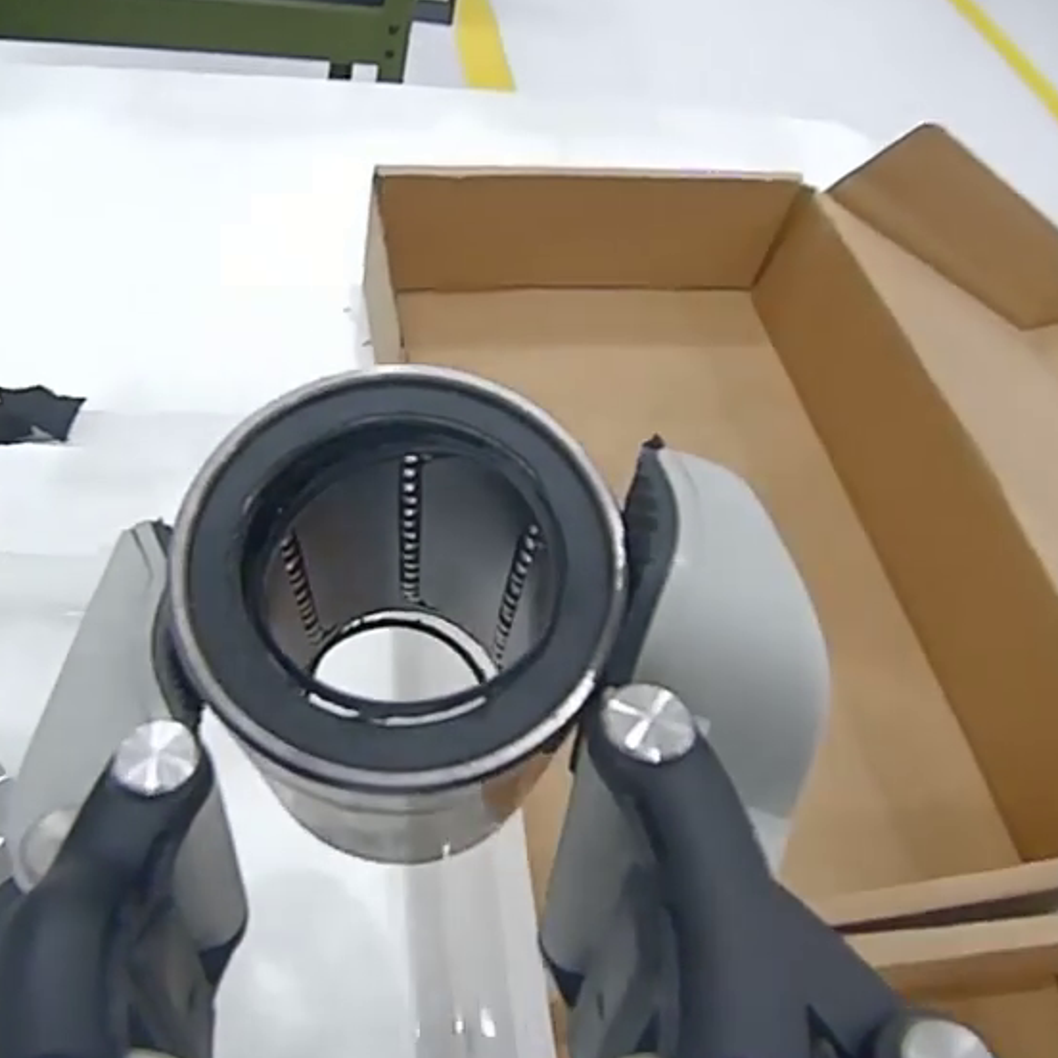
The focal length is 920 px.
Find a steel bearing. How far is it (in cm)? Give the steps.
Pixel: (393, 717)
Edges: (234, 733), (584, 456)
Apparent size = √((584 − 234)² + (733 − 456)²) = 446 px
Real size ≈ 5.2 cm
Distance = focal length × real size ÷ apparent size = 920 × 5.2 ÷ 446 = 10.7 cm
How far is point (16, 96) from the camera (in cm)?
50.8
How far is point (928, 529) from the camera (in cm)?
35.9
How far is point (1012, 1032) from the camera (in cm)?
28.3
